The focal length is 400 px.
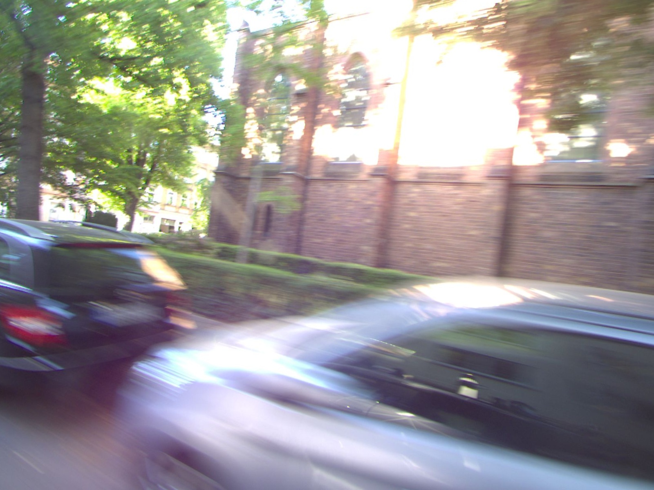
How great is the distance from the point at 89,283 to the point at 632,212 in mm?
16849

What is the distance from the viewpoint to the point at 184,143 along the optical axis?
14.8 metres

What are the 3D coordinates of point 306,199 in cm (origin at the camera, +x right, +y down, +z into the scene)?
(-109, -230, 2115)

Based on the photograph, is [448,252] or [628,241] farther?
[448,252]

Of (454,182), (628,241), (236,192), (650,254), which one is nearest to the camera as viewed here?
(650,254)

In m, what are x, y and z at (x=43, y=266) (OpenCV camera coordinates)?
(-2.20, 0.16, 3.06)

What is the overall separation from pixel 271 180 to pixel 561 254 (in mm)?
14288

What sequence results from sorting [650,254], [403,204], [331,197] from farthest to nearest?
[331,197] > [403,204] > [650,254]

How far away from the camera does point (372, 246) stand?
58.3ft

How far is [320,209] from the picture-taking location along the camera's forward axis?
2067 centimetres

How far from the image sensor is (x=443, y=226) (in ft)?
57.7

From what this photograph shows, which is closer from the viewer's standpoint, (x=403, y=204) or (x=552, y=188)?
(x=552, y=188)

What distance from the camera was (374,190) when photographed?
1802 centimetres

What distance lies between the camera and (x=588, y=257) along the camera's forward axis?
14.9 m

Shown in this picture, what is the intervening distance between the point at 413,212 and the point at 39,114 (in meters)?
14.8

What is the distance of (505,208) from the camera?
1624cm

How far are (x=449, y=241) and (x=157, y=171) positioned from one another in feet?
95.9

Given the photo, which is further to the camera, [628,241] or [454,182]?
[454,182]

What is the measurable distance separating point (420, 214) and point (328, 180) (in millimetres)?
5094

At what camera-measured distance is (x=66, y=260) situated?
3.27 m

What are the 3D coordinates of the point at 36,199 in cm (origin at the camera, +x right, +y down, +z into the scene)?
(-1019, -152, 1391)

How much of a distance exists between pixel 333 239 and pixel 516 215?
27.1 feet

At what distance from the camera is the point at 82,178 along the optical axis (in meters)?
20.1
